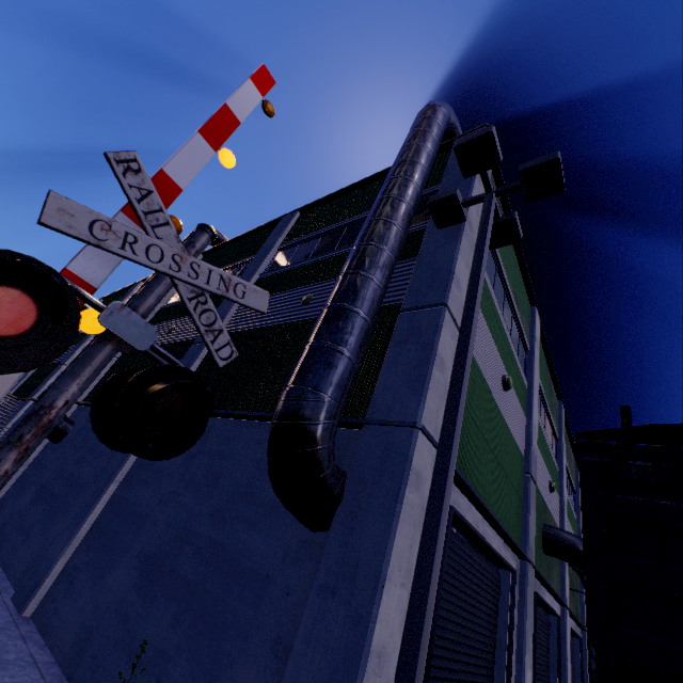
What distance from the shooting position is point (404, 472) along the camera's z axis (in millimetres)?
4660

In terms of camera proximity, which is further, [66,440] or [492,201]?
[66,440]

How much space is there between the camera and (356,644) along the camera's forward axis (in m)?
3.70

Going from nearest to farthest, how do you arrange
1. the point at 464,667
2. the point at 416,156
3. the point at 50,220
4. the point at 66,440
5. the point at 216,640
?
the point at 50,220
the point at 216,640
the point at 464,667
the point at 416,156
the point at 66,440

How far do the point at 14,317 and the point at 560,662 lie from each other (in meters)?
19.3

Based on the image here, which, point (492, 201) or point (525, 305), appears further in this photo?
point (525, 305)

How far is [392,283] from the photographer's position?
805 cm

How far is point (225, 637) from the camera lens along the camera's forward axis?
4.75 m

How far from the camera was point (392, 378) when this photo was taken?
19.2ft

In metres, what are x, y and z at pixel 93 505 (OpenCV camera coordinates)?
(-6.15, 4.06, 8.46)

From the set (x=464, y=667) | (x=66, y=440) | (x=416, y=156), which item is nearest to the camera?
(x=464, y=667)

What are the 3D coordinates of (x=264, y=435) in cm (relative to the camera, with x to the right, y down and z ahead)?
(-159, 194, 702)

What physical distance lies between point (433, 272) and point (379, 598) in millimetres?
5621

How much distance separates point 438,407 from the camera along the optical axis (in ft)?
18.4

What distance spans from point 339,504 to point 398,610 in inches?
54.8

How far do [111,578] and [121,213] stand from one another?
24.5 feet

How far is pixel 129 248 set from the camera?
272 cm

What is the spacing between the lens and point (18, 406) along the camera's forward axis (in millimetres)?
21109

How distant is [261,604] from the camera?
4.77m

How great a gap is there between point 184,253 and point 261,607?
4.80 meters

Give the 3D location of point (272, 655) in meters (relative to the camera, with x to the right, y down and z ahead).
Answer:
(-0.86, 3.93, 4.27)

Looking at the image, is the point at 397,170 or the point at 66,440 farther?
the point at 66,440

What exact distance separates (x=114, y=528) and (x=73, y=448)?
614cm
